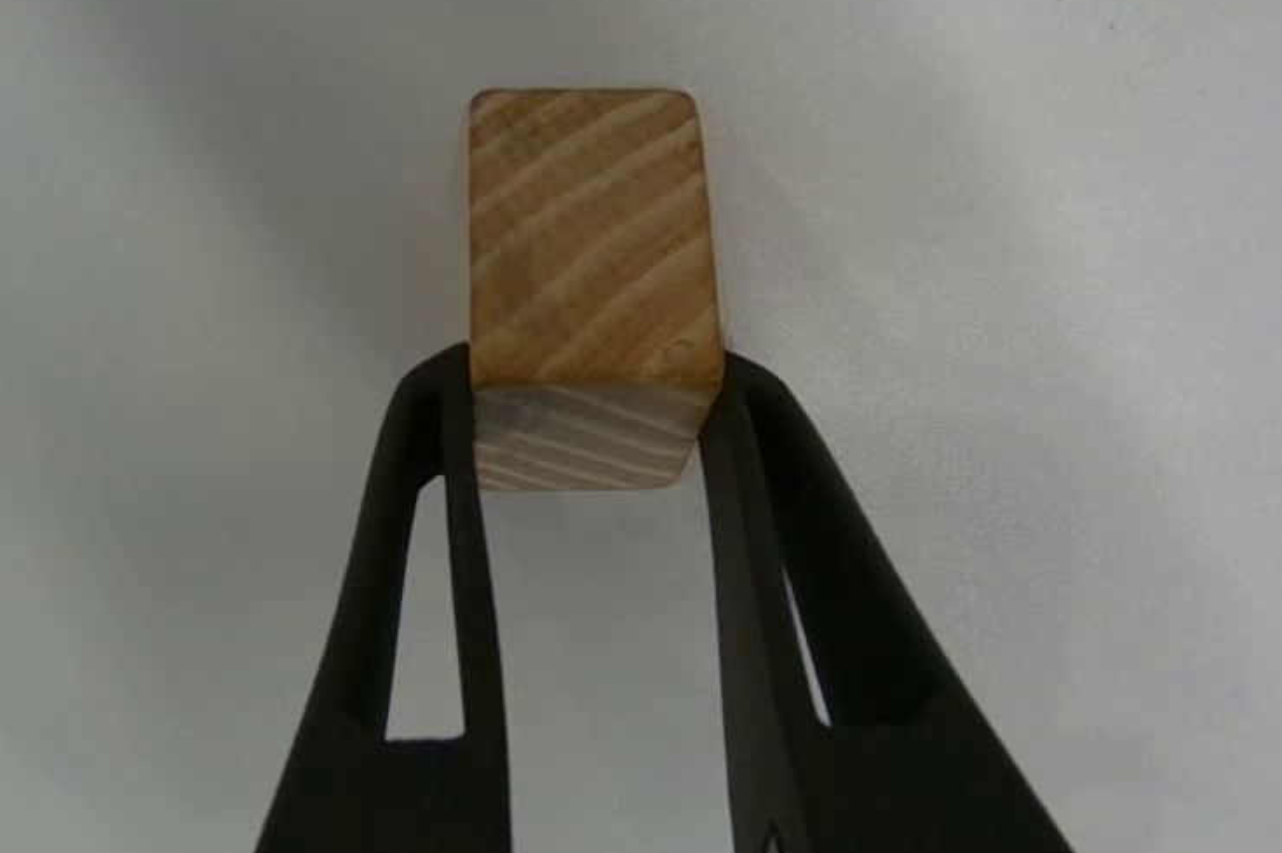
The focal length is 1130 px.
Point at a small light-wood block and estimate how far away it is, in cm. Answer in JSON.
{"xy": [596, 338], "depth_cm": 10.5}
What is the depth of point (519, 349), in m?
0.105
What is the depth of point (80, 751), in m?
0.154
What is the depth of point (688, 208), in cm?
10.7
